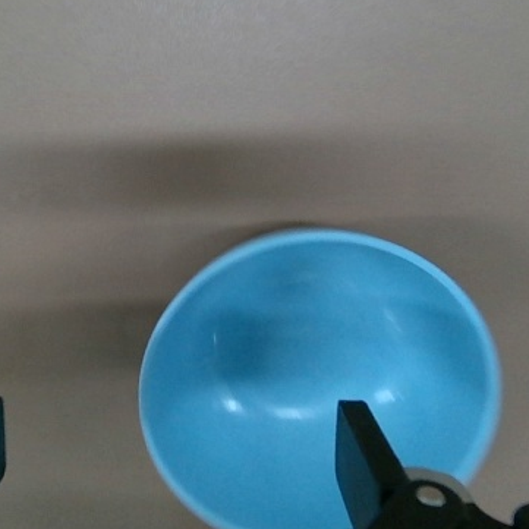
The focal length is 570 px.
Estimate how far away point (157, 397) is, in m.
0.223
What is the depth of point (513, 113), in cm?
24.0
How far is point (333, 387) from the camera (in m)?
0.260
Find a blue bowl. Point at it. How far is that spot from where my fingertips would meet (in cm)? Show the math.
Where the fingertips would meet: pixel (172, 413), depth ≈ 16.4 cm
Blue bowl: pixel (321, 428), depth ≈ 25.9 cm
Ahead = object depth - fingertip depth = 25.9 - 16.4 = 9.5 cm
Right of the fingertips ≈ 6.2 cm
Down from the fingertips ≈ 4.3 cm
Straight-line distance = √(ahead² + right² + down²) = √(9.5² + 6.2² + 4.3²) = 12.1 cm
